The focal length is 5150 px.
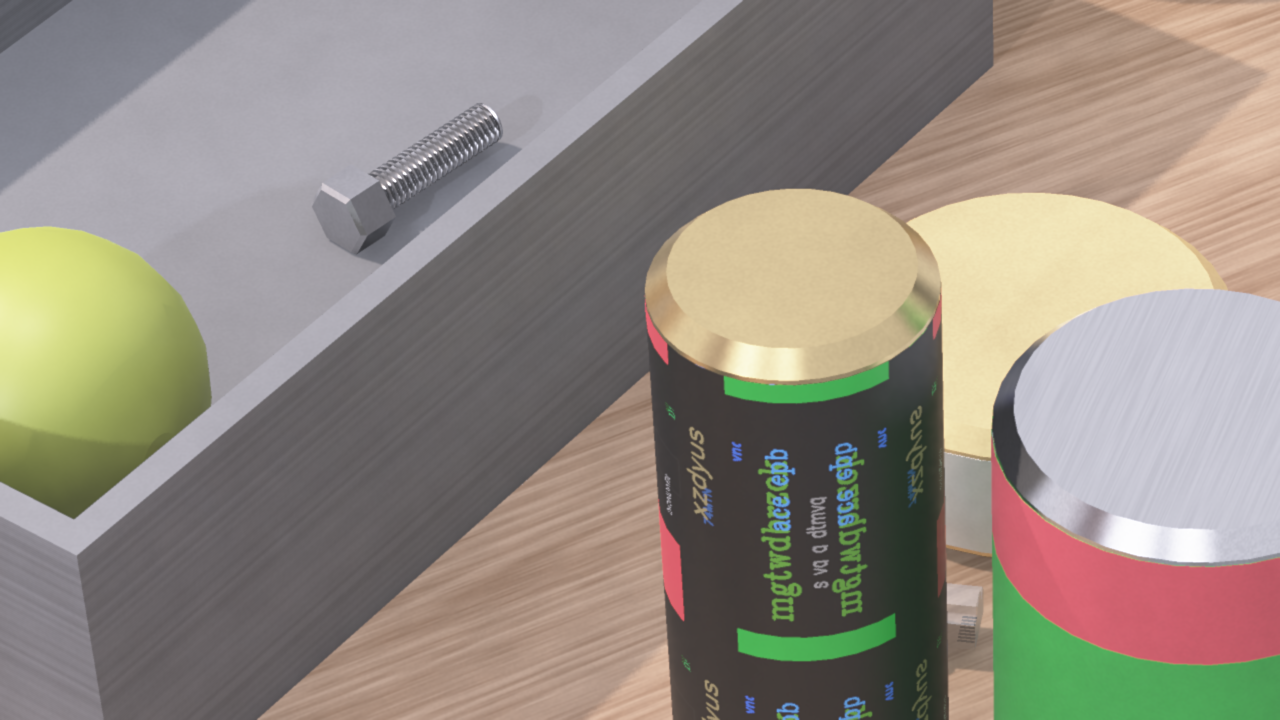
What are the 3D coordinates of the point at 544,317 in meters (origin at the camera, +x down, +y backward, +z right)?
(-0.009, -1.064, -0.020)

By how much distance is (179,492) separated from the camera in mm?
979

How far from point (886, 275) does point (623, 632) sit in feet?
0.505

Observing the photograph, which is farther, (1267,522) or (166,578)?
(166,578)

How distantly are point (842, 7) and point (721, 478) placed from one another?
0.219 meters

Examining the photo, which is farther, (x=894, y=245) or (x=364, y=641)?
(x=364, y=641)

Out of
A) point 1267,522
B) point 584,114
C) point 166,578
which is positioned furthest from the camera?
point 584,114

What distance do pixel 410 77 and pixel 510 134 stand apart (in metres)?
0.033

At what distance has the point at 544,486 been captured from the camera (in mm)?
1081

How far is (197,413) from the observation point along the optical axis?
1.045m

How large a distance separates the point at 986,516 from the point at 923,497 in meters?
0.110

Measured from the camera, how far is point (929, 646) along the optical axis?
0.961 metres

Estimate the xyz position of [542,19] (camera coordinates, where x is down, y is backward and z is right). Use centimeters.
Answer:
(-7.9, -120.1, -2.3)

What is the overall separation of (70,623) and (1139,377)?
208 mm

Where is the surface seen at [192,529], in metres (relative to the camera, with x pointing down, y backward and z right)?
(0.032, -0.987, -0.086)

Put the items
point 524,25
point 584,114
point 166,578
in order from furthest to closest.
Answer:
1. point 524,25
2. point 584,114
3. point 166,578

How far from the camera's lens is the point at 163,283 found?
3.435 feet

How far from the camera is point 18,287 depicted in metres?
1.026

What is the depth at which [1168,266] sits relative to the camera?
1.070 metres

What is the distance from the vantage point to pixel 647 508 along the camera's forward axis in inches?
42.27

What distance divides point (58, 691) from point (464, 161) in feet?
0.681

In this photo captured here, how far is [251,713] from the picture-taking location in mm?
1029

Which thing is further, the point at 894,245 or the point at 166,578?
the point at 166,578
